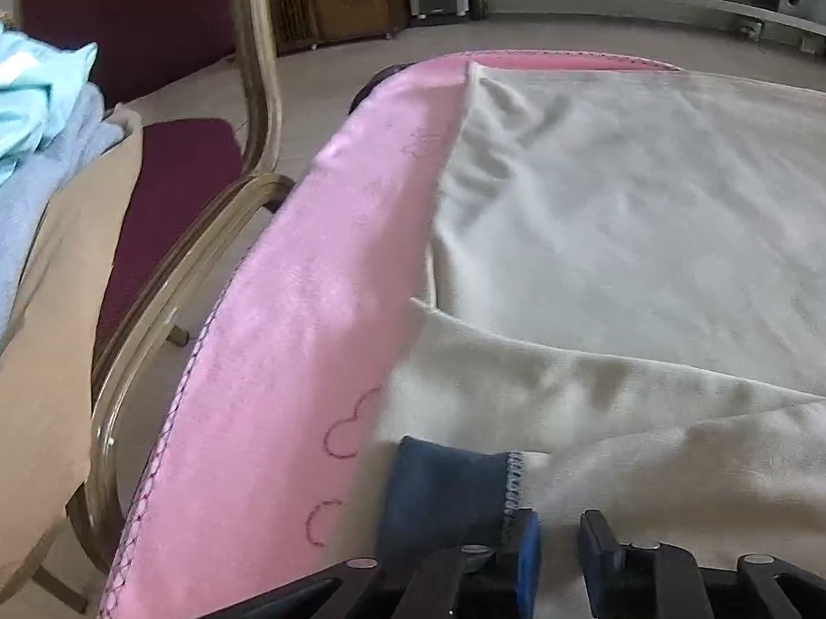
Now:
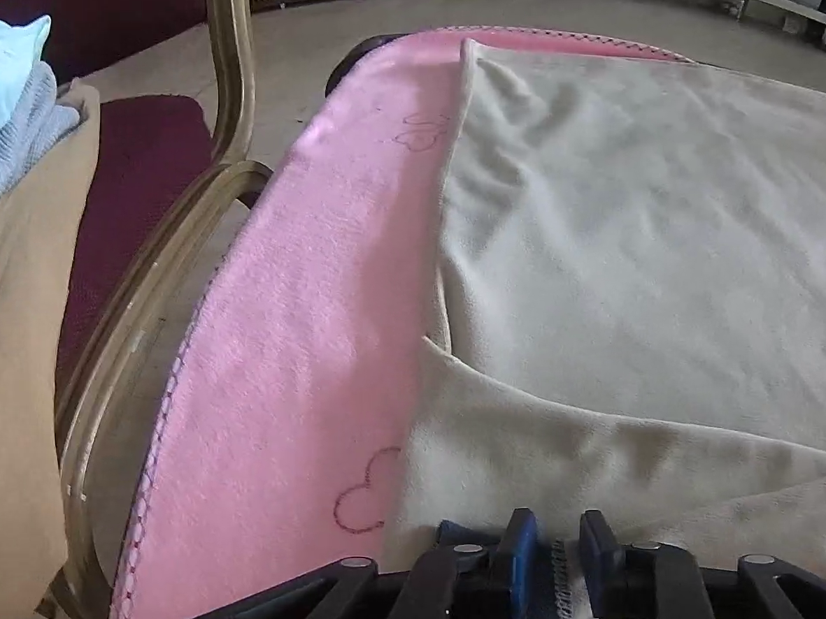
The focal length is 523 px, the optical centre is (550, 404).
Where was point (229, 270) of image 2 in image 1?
[254, 257]
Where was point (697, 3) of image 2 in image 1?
[716, 29]
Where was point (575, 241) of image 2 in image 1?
[554, 220]
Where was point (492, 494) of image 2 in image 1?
[460, 418]
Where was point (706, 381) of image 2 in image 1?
[669, 328]
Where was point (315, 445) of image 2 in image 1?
[313, 388]
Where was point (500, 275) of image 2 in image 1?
[484, 249]
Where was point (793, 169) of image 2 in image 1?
[775, 156]
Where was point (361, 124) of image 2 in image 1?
[374, 139]
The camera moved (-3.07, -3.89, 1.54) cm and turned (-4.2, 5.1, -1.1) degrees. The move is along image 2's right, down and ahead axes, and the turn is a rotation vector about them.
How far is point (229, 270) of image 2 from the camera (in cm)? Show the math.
Match in image 1: (254, 257)
Lens distortion: too large to triangulate
Depth ≈ 21.9 cm
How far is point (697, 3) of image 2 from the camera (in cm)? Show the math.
Match in image 1: (716, 29)
Lens distortion: too large to triangulate
Depth ≈ 167.7 cm
